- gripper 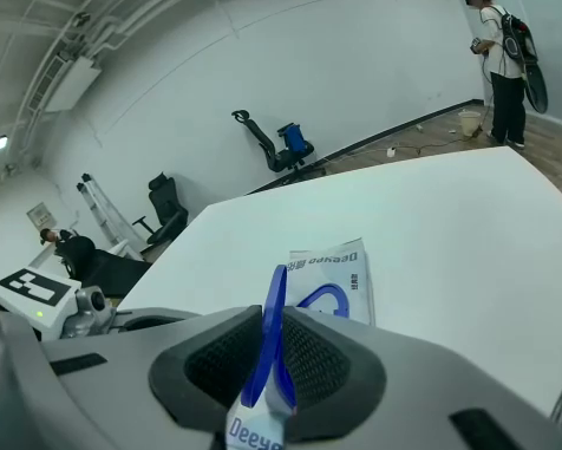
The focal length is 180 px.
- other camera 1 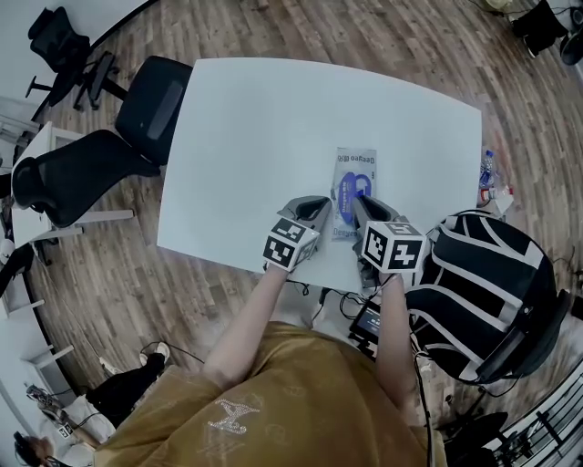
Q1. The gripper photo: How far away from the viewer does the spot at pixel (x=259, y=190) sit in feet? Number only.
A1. 8.2

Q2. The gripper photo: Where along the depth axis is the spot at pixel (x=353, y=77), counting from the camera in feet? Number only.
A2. 6.0

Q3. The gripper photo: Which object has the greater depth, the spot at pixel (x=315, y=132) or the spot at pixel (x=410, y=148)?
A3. spot at pixel (x=315, y=132)

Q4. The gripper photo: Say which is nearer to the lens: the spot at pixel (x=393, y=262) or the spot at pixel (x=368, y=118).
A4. spot at pixel (x=393, y=262)

